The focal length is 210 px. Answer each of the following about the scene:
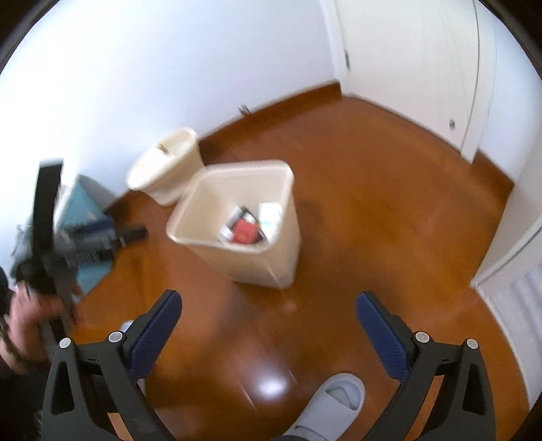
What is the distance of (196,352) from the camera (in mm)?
508

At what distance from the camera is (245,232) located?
0.559m

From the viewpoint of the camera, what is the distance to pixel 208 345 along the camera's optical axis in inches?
20.25

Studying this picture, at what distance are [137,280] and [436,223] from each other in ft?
3.565

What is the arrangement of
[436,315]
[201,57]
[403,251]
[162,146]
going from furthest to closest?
[162,146], [201,57], [403,251], [436,315]

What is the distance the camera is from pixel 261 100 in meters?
1.028

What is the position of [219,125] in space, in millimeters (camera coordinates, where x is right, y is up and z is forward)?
(-288, 555, 1016)

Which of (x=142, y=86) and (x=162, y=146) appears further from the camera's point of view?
(x=162, y=146)

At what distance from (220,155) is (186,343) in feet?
2.715

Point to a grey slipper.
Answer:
[332, 404]

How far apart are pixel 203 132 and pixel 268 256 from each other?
90.0 centimetres

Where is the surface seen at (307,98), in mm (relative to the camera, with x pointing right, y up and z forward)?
(202, 784, 1098)

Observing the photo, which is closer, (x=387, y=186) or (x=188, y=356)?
(x=188, y=356)

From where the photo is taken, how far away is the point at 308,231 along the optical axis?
0.633 meters

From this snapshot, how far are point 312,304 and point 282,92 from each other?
3.637ft

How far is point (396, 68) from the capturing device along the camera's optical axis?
2.097 feet

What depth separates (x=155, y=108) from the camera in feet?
2.532

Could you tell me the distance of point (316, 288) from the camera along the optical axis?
53.9 cm
